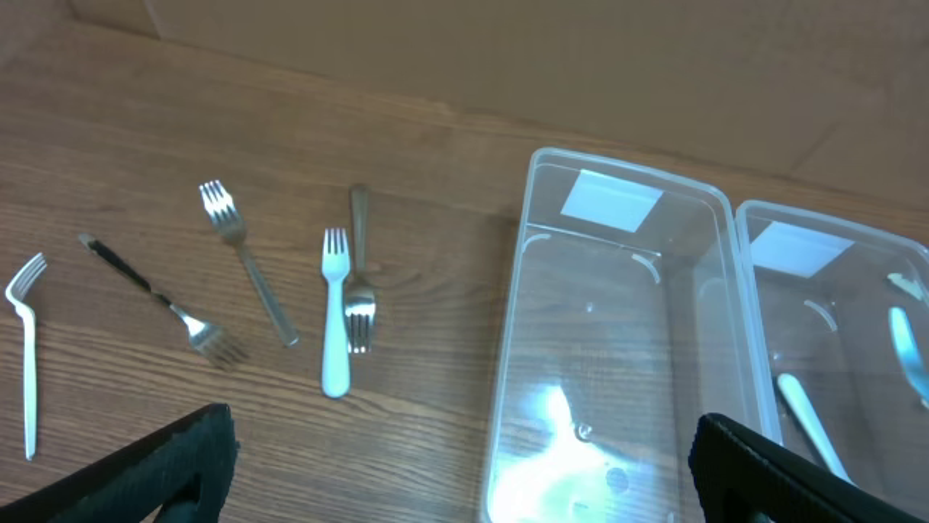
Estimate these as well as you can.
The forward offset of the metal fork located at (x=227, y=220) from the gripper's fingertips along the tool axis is 34.8 cm.
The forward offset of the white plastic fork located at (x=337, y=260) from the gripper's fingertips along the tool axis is 32.6 cm.
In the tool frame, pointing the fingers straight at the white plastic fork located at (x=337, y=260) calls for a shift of 12.0 cm to the left and 12.0 cm down.
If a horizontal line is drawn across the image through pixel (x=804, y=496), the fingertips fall above it.
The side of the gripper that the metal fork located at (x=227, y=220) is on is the left.
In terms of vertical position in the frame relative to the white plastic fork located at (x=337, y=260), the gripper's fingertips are further down.
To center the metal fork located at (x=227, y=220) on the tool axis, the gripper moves 22.8 cm to the left and 8.8 cm down.
